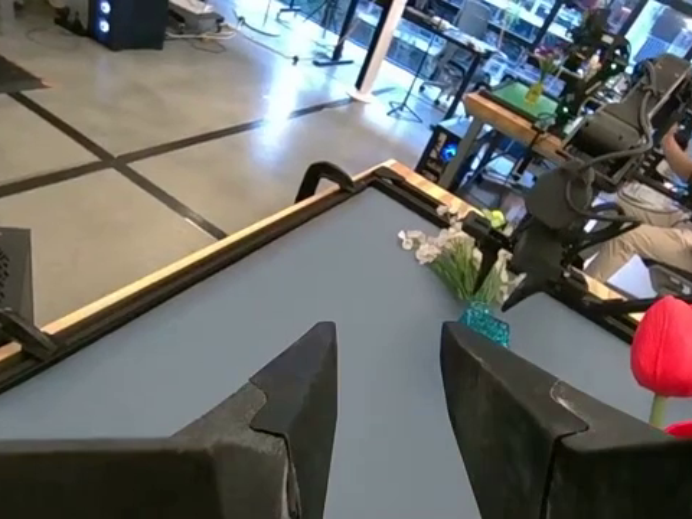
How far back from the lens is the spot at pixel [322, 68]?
about 4.22 m
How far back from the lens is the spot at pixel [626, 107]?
about 0.56 m
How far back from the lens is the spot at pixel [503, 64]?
about 3.91 m
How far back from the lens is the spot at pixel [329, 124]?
about 3.32 m
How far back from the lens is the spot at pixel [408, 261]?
about 0.80 m
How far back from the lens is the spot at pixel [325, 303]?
about 0.64 m
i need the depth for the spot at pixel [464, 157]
about 2.22 m
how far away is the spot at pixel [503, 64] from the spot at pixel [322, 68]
about 1.57 m
